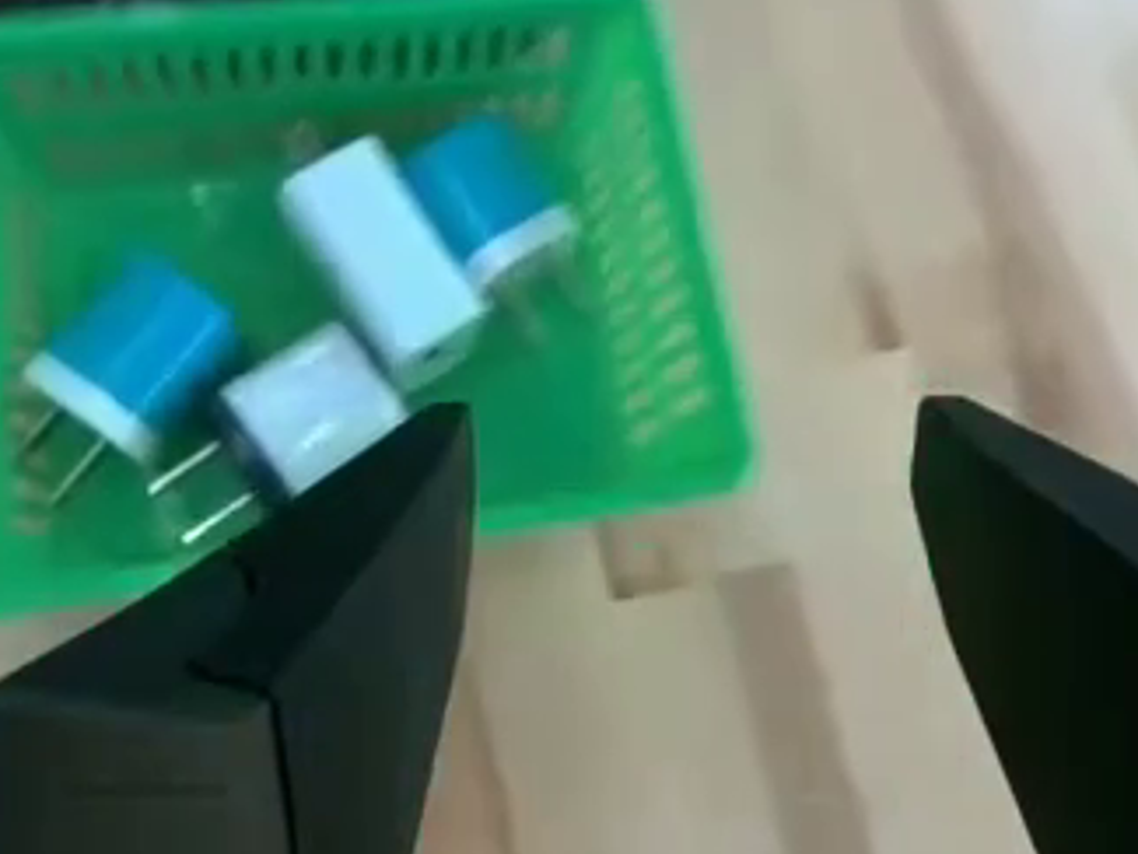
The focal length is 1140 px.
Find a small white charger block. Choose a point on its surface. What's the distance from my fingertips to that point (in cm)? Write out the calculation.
Where the fingertips would meet: at (722, 466), depth ~ 10.9 cm
Small white charger block: at (397, 278), depth ~ 23.8 cm
Forward = object depth - fingertip depth = 23.8 - 10.9 = 12.9 cm
Right of the fingertips ~ -5.5 cm
Down from the fingertips ~ -1.7 cm
Straight-line distance = sqrt(forward**2 + right**2 + down**2) = sqrt(12.9**2 + (-5.5)**2 + (-1.7)**2) = 14.1 cm
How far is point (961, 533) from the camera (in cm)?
9.5
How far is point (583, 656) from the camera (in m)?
0.253
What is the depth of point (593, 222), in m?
0.278
